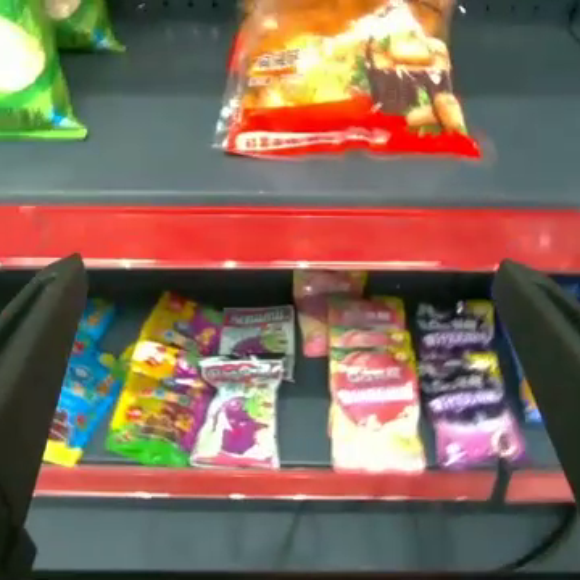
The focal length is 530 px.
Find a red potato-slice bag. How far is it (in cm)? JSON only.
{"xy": [352, 81], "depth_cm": 34.8}
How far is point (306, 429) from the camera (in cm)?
67.3
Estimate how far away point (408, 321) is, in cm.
77.7
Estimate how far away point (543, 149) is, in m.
0.38
